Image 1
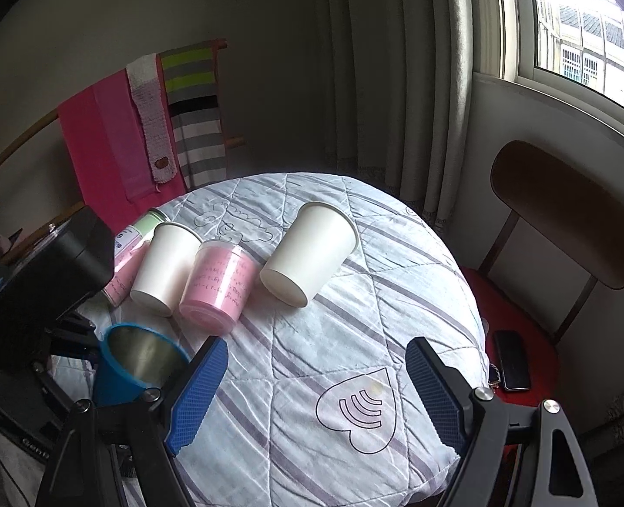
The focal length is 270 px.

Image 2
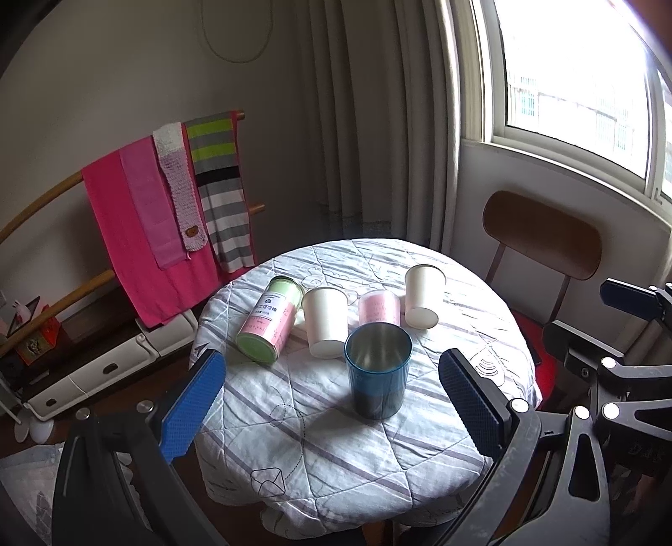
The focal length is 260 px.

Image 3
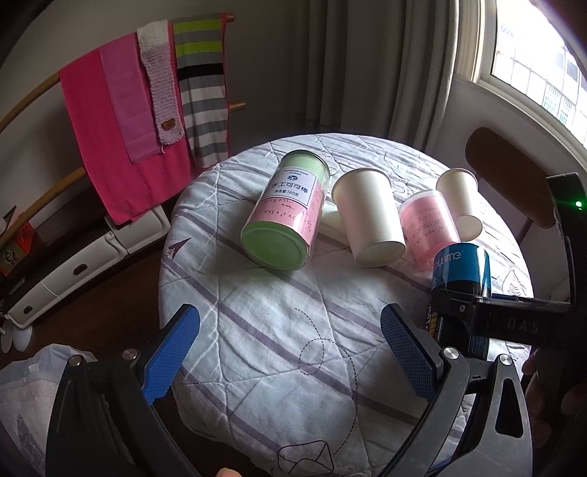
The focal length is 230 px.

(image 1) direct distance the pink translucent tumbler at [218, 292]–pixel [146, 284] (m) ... 0.085
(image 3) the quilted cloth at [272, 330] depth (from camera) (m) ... 0.179
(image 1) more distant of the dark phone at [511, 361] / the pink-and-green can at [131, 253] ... dark phone
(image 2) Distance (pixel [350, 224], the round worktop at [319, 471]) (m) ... 1.253
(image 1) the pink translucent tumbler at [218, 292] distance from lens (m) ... 0.214
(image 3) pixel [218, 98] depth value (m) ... 0.786
